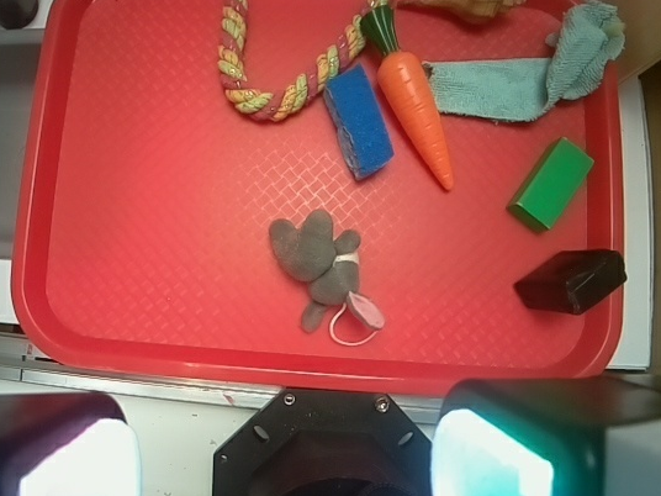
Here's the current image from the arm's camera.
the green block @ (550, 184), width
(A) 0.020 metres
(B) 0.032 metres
(B)
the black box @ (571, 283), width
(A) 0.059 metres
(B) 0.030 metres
(A)
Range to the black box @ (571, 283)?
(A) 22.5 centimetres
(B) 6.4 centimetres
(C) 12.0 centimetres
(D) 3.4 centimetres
(A)
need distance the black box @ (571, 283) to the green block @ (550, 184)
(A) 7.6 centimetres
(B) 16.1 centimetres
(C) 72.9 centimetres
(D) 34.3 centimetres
(A)
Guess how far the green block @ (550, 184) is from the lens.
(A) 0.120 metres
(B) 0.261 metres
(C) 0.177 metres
(B)
